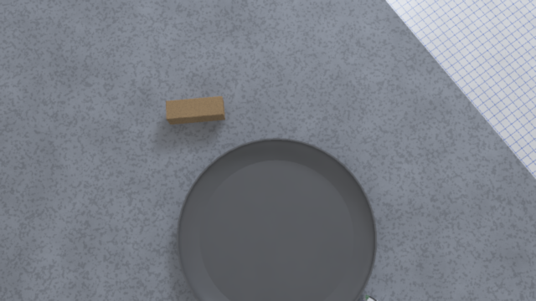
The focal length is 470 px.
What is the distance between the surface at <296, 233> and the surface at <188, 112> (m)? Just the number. 0.212
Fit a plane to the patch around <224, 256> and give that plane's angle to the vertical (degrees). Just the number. 90
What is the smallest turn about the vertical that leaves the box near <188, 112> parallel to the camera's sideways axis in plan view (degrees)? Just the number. 5
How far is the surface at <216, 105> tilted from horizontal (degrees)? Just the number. 0
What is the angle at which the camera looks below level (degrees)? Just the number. 77
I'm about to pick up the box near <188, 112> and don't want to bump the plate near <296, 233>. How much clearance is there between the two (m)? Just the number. 0.046
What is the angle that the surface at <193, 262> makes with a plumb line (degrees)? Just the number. 66
